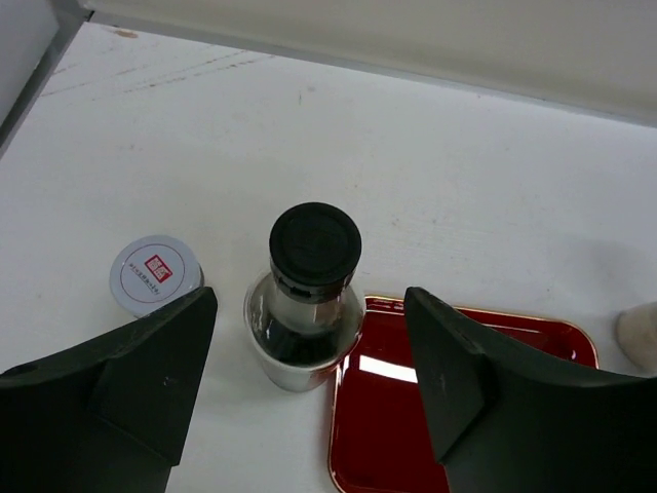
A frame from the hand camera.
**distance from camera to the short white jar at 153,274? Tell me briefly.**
About 28.3 cm.

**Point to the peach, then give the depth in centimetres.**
There isn't a peach in this view.

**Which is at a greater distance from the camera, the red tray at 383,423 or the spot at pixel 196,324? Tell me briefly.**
The red tray at 383,423.

